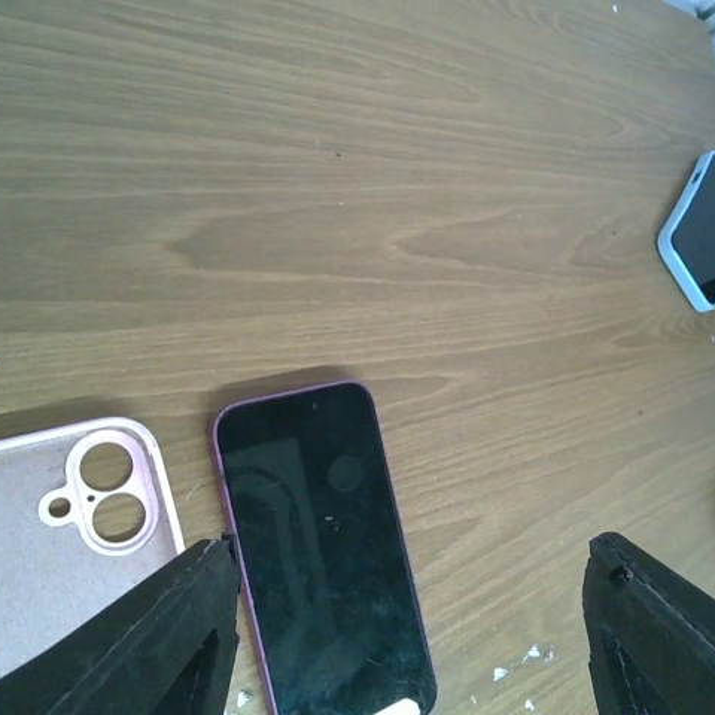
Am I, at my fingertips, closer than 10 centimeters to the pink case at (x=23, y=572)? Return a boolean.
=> false
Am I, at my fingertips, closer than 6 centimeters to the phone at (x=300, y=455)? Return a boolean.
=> false
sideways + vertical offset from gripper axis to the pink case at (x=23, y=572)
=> left by 11.8 centimeters; down by 6.2 centimeters
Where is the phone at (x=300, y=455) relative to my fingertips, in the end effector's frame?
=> left by 4.2 centimeters; down by 5.9 centimeters; forward by 12.0 centimeters
